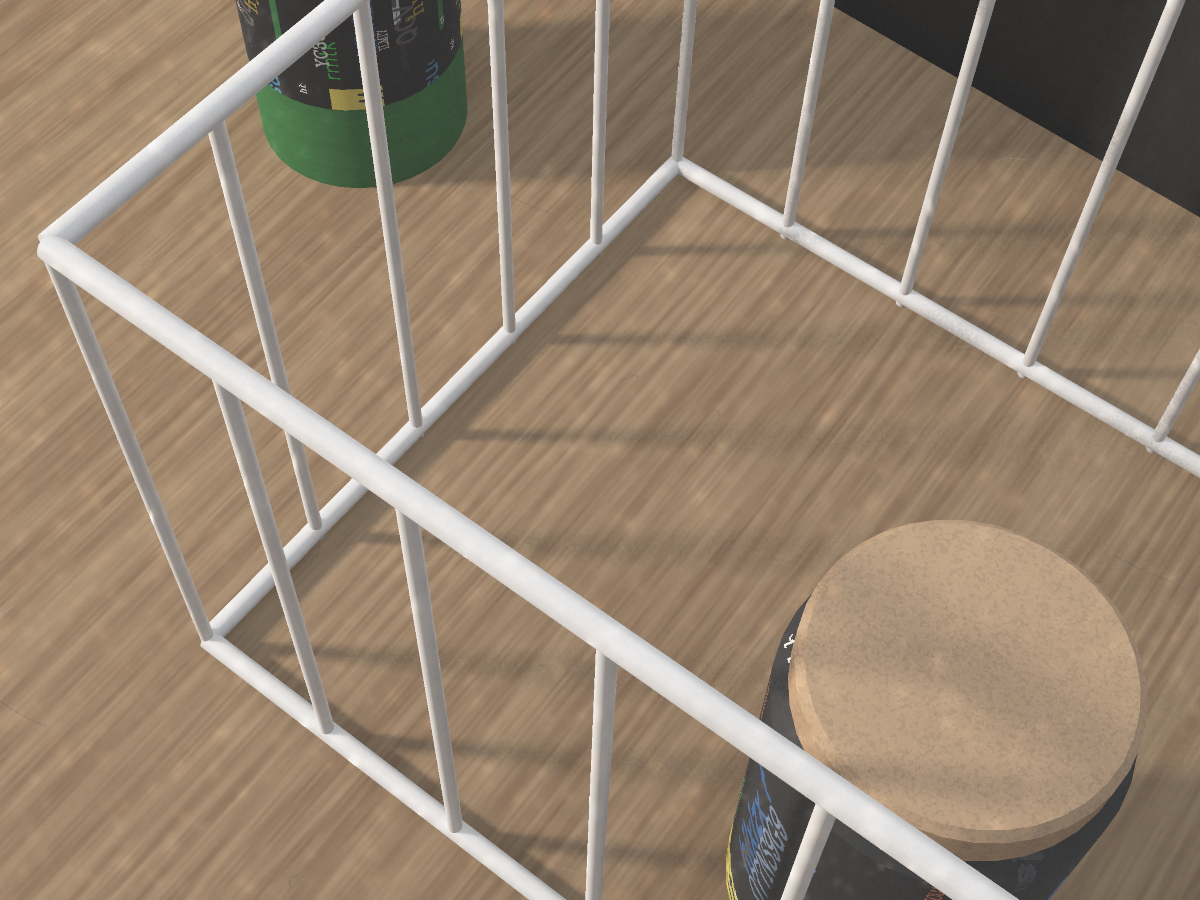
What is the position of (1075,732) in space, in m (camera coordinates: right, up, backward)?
(0.098, -0.058, -0.348)

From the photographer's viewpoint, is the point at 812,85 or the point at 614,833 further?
the point at 812,85

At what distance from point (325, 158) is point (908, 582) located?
12.23 inches

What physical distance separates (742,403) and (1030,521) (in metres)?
0.100

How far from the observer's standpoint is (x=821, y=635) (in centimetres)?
35.8

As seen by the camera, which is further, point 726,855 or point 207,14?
point 207,14

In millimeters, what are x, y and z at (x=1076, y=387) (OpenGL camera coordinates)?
(157, 21, -558)

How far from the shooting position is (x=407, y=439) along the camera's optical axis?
21.35 inches

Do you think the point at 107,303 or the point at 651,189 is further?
the point at 651,189

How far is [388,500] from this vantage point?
1.042ft

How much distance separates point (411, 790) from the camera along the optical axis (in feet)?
1.573

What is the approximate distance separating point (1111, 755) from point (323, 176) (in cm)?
36.6

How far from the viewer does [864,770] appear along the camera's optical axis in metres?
0.342

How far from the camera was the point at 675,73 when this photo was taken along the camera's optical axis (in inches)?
25.17

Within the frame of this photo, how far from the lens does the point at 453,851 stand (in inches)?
18.81

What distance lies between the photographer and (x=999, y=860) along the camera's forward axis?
0.349 m

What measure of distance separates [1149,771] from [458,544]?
0.894ft
